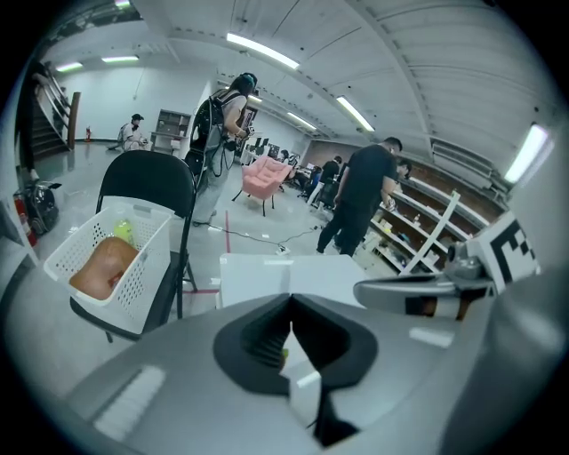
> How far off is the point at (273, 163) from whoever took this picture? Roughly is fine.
Approx. 2.3 m.
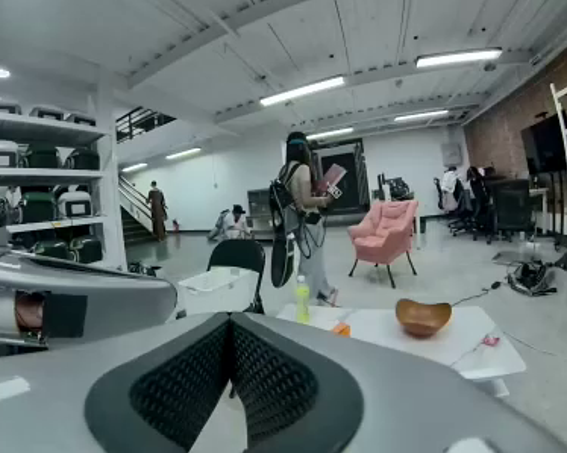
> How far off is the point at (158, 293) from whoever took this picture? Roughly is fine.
Approx. 0.1 m.
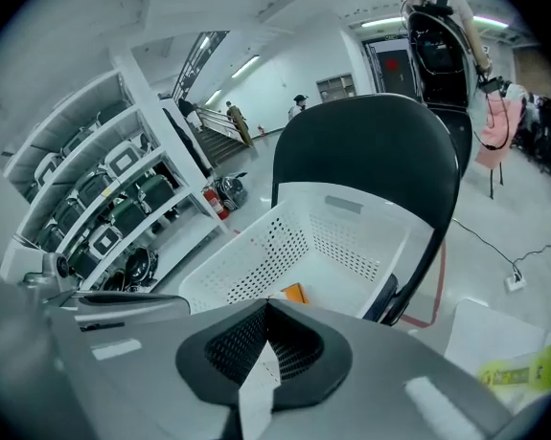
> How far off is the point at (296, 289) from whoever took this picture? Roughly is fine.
Approx. 0.3 m.
